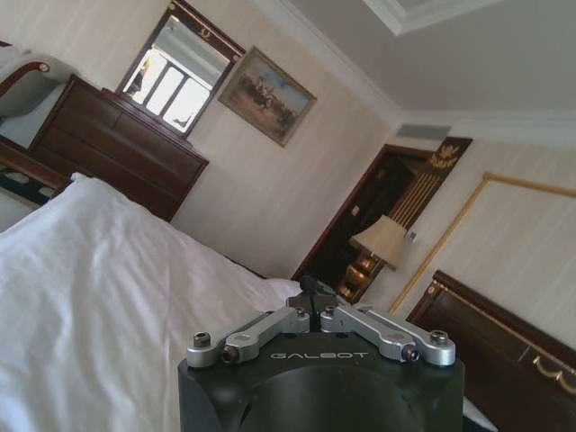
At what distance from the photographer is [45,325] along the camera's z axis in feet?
2.019

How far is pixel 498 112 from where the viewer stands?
9.088 feet

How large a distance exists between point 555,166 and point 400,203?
48.02 inches

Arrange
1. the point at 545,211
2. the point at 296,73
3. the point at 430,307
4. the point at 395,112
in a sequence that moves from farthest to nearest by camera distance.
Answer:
1. the point at 395,112
2. the point at 296,73
3. the point at 430,307
4. the point at 545,211

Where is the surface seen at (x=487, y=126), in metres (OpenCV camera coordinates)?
(1.602, -0.768, 2.859)

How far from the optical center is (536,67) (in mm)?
2066

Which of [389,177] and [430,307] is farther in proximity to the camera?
[389,177]

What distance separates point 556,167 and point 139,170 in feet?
9.721

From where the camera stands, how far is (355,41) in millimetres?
3138

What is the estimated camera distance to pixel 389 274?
289.0cm

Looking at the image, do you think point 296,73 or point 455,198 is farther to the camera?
point 296,73

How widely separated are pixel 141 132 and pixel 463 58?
2.432 m

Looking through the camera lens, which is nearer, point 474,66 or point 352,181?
point 474,66

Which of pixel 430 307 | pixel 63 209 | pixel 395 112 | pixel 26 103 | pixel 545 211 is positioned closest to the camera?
pixel 63 209

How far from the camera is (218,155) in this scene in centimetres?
350.5

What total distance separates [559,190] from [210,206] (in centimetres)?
285.3

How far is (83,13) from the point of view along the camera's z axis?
2.855 m

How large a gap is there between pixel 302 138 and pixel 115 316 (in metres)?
3.183

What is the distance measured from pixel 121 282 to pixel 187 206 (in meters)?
2.716

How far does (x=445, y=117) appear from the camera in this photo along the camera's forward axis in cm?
335.7

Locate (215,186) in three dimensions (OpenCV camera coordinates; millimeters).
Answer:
(-747, -346, 3579)

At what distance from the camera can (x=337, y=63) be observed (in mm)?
3605

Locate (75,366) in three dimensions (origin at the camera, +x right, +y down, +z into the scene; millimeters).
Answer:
(-354, 240, 580)
